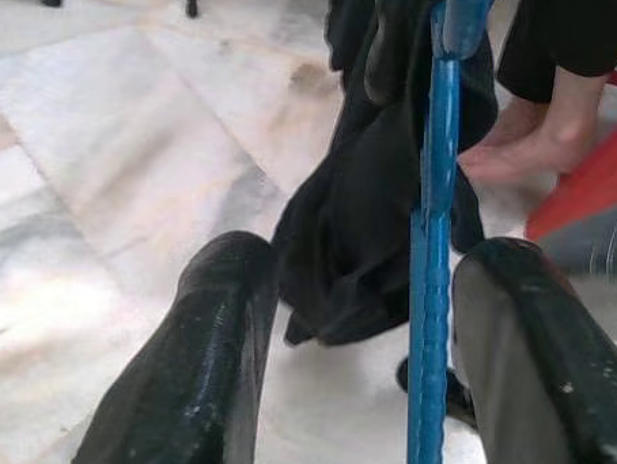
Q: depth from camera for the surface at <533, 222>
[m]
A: 0.947 m.
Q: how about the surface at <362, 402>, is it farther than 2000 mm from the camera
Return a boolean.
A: False
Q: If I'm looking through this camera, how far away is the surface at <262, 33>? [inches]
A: 44.4 in.
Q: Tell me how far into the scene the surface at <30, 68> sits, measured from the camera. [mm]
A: 1059 mm.
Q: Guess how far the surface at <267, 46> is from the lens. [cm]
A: 111.2 cm.
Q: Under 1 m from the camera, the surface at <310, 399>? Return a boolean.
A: True
